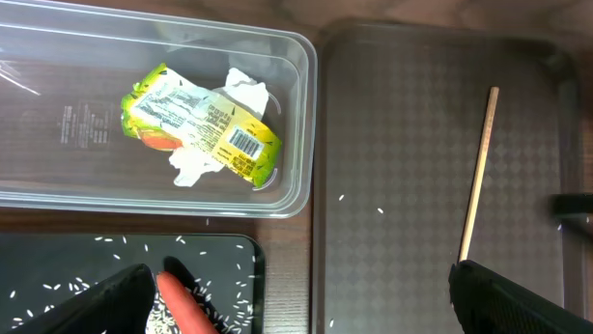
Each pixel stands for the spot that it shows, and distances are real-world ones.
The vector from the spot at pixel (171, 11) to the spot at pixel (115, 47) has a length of 8.0 cm.
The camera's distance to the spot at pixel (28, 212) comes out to 28.8 cm.
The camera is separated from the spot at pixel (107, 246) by 29.1 cm.
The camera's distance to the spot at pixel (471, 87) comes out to 34.3 cm.
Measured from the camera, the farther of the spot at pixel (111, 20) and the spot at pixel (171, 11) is the spot at pixel (171, 11).
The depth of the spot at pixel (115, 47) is 25.9 cm.
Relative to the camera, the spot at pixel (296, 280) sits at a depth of 31.3 cm.
